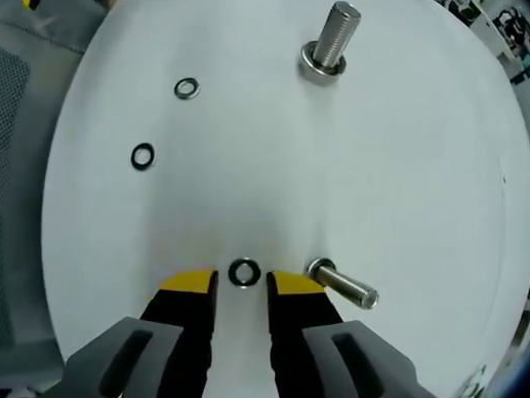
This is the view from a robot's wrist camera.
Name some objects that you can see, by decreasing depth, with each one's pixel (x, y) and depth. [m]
silver metal bolt: [322, 62], 0.129 m
silver metal bolt: [323, 271], 0.110 m

